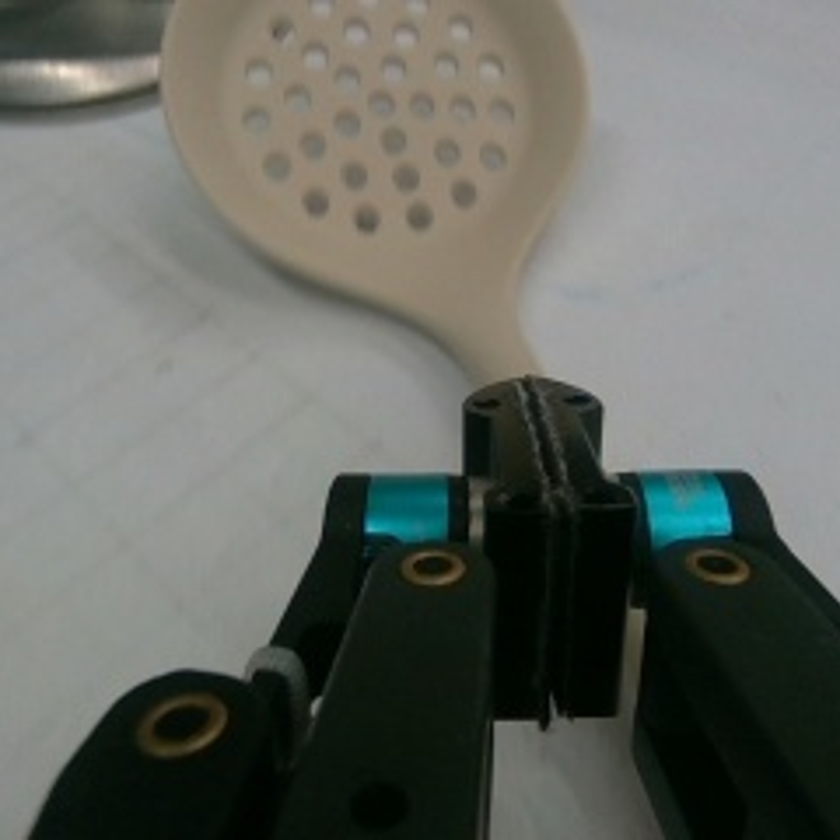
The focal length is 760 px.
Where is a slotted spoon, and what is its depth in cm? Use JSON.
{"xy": [379, 117], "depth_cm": 18.4}
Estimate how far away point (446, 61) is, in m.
0.184
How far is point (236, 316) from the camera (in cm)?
18.3
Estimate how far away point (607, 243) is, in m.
0.194
